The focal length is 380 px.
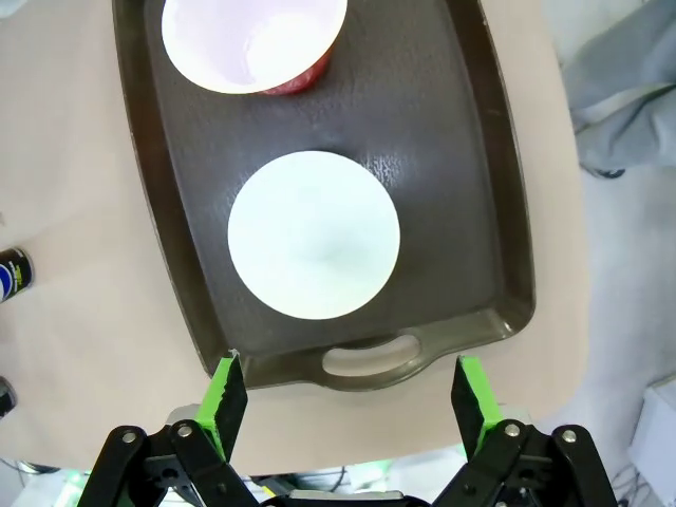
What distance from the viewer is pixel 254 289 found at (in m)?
0.256

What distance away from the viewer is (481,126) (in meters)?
0.277

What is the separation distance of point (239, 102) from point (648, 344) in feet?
5.860

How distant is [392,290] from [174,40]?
24.3cm

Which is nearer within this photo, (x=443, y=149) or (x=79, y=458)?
(x=443, y=149)

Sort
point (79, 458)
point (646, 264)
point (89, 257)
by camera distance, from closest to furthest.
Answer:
point (89, 257)
point (79, 458)
point (646, 264)

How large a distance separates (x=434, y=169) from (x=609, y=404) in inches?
66.86

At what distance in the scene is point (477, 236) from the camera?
0.301m

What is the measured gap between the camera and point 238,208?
0.242 m

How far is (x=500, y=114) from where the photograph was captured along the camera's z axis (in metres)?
0.264

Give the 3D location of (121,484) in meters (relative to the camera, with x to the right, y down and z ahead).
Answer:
(-0.052, 0.052, 0.068)

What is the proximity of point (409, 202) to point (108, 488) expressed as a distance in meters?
0.271

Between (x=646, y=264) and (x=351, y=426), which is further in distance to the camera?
(x=646, y=264)

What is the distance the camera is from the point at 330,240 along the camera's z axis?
24.7cm

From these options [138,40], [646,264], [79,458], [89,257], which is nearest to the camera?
[138,40]

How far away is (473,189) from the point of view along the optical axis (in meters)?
0.291

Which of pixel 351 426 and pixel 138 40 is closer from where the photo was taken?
pixel 138 40

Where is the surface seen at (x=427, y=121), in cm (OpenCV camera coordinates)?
(6.5, -10.8, 27.8)

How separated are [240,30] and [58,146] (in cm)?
23.9

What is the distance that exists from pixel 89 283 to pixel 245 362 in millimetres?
177

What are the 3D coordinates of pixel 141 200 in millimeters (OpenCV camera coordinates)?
(-176, -54, 300)

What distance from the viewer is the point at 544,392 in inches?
13.49

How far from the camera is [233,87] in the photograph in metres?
0.172
